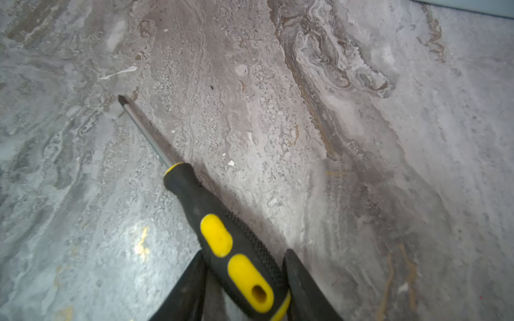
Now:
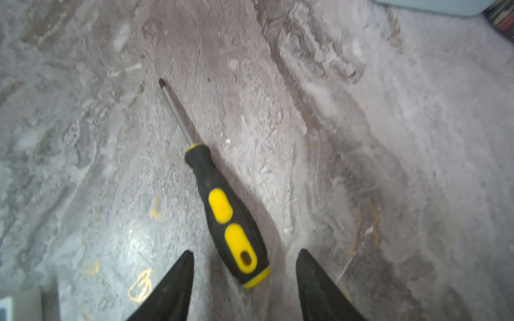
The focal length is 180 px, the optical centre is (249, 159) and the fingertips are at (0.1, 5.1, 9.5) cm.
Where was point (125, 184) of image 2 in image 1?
[109, 212]
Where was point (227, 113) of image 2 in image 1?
[232, 129]
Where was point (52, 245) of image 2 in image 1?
[20, 283]
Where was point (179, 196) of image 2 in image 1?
[170, 229]
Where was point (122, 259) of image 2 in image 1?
[99, 305]
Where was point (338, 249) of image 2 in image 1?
[363, 311]
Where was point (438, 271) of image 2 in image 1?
out of view
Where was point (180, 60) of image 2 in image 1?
[180, 63]
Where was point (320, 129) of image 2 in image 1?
[342, 153]
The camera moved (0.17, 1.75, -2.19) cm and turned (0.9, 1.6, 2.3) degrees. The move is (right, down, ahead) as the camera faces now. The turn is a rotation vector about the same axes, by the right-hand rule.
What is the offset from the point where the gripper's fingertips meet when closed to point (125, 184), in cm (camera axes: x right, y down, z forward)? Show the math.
Match in image 1: (109, 212)
Lens distortion: small
With the camera's turn undone = (109, 212) rotated by (-0.9, -1.6, -2.3) degrees = (102, 222)
Shift in y = 222 − 184 = 38 px
Pixels from centre = 222 − 159 = 63 px
Depth = (focal length × move down − pixels from centre × move ahead) ÷ shift = (180 × 1.75 − 63 × (-2.19)) ÷ 38 = (315 − (-137.97)) ÷ 38 = 452.97 ÷ 38 = 11.9 cm
Right of the camera = (x − centre x) × depth ÷ focal length = (125 − 249) × 11.9 ÷ 180 = -8.2 cm
Down from the camera = (y − centre y) × depth ÷ focal length = (184 − 159) × 11.9 ÷ 180 = 1.7 cm
From the fingertips = (right, down, depth) − fingertips = (-8.2, 1.7, 11.9) − (0.1, 5.1, 9.5) = (-8.3, -3.4, 2.4) cm
Would the fingertips close on that exact spot? no
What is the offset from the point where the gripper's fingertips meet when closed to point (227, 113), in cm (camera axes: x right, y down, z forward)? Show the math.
Match in image 1: (232, 129)
Lens distortion: small, but non-square pixels can throw off triangulation
Depth by eye ≈ 14.4 cm
Right of the camera ≈ -1.7 cm
Down from the camera ≈ -3.4 cm
From the fingertips = (right, down, depth) − fingertips = (-1.7, -3.4, 14.4) − (0.1, 5.1, 9.5) = (-1.8, -8.5, 4.9) cm
Would the fingertips close on that exact spot? no
